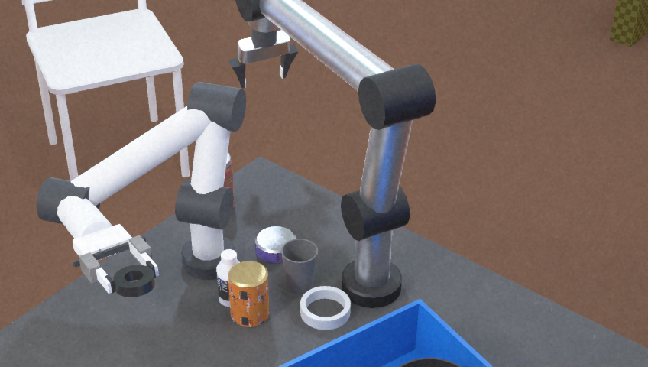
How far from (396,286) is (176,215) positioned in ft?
1.470

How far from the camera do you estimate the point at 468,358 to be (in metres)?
1.817

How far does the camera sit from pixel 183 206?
2033 millimetres

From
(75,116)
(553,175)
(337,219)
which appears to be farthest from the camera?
(75,116)

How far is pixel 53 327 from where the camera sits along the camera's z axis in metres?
2.007

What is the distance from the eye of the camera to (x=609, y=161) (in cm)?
379.1

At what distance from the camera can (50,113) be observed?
3.770 meters

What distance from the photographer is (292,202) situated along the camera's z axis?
7.608ft

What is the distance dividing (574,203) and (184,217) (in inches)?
75.19

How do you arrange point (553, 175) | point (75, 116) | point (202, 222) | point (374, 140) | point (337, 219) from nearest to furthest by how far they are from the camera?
point (374, 140), point (202, 222), point (337, 219), point (553, 175), point (75, 116)

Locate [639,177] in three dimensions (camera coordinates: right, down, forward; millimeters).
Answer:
(1110, -23, 3719)

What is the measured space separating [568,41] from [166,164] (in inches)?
72.25

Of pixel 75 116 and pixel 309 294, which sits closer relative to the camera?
pixel 309 294

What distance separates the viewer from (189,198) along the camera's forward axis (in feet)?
6.664

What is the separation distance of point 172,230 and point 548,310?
2.599 feet

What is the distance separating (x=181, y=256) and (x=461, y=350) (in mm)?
622

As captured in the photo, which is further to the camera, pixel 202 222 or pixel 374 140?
pixel 202 222

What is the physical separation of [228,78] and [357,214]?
2.374 m

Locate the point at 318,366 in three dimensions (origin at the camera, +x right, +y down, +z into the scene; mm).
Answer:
(-10, 315, 1820)

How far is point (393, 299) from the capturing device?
206.2 centimetres

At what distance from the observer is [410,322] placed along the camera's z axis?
6.269 feet

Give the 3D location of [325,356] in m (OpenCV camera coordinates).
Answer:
(0.003, 0.297, 1.817)

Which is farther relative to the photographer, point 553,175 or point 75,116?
point 75,116
